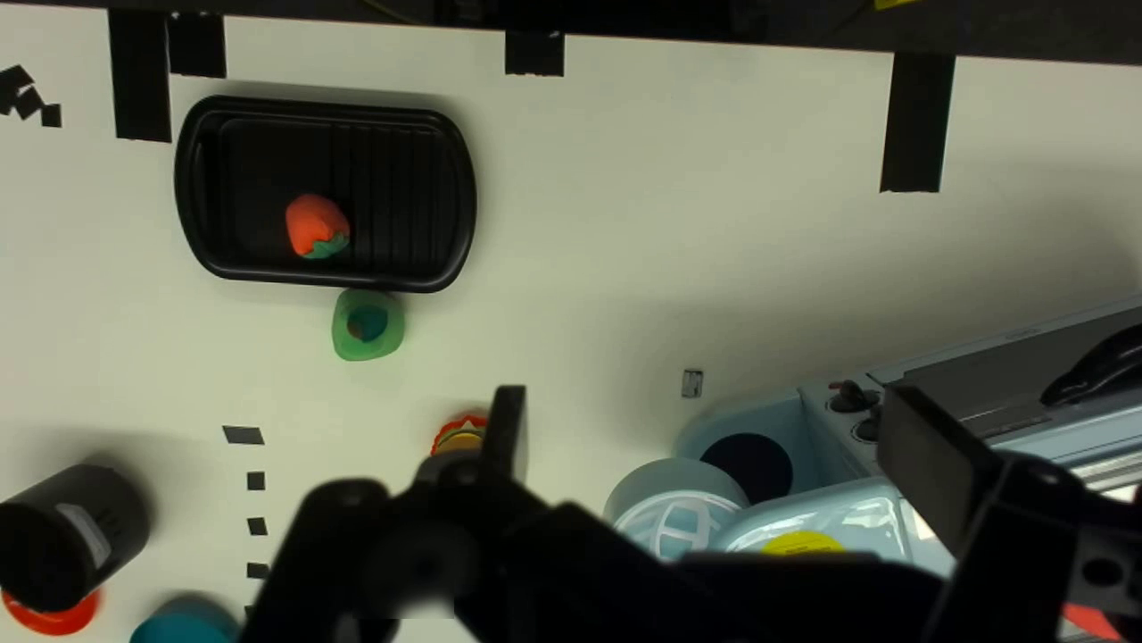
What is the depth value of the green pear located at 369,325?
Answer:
I'd estimate 53.4 cm.
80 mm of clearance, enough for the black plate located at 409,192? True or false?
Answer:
false
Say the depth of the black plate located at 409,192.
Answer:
Close to 56.9 cm.
